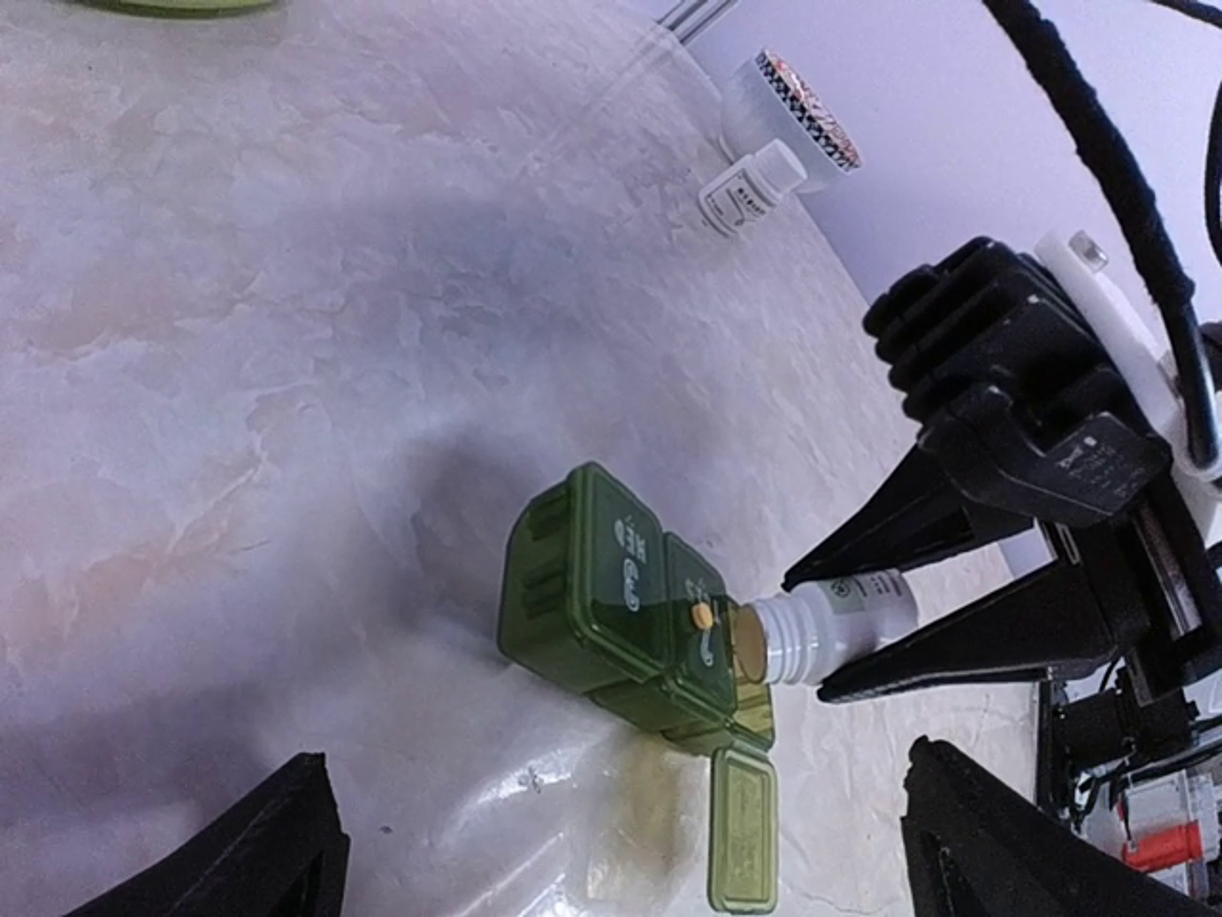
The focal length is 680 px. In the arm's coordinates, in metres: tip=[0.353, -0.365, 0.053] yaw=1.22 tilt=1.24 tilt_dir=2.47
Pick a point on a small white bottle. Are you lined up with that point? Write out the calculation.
Small white bottle: pixel (753, 186)
Where the gripper would land if lowered straight down: (466, 816)
Gap right in the picture ≈ 0.111 m
Gap up in the picture ≈ 0.315 m
Picture right, in the arm's axes = (cos(yaw), sin(yaw)) = (cos(1.22), sin(1.22)) = (0.344, 0.939)
Picture up, in the arm's axes = (-sin(yaw), cos(yaw)) = (-0.939, 0.344)
Move = gap right × picture right + gap up × picture up = 0.111 × (0.344, 0.939) + 0.315 × (-0.939, 0.344) = (-0.258, 0.213) m
Target = tip + move = (0.353, -0.365) + (-0.258, 0.213) = (0.095, -0.152) m
Length of the move = √((-0.258)² + 0.213²) = 0.335 m
Lined up (within 0.02 m)? 0.335 ≥ 0.02, so no
